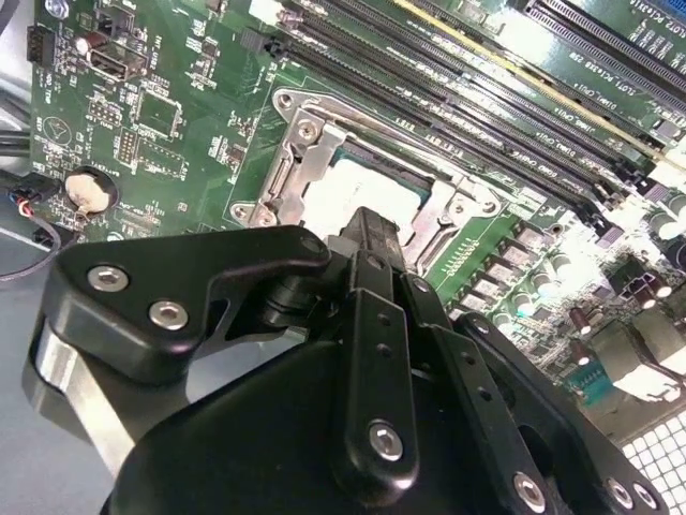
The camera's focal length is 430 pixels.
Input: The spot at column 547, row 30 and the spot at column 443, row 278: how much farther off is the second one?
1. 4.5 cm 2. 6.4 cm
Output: 2
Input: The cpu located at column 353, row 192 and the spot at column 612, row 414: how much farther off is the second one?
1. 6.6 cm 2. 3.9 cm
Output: 2
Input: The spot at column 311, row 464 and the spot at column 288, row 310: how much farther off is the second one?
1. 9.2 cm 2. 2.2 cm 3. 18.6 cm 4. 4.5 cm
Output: 4
